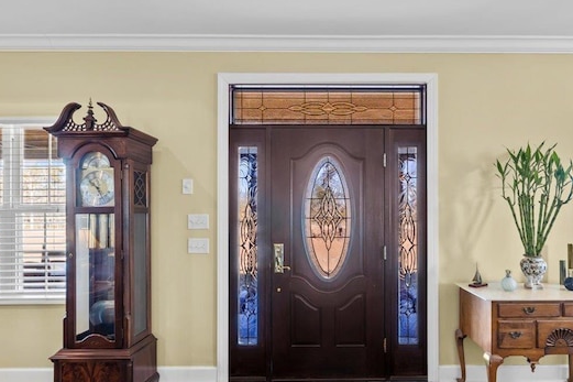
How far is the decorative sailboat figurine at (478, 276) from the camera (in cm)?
371.1
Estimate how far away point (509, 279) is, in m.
3.402
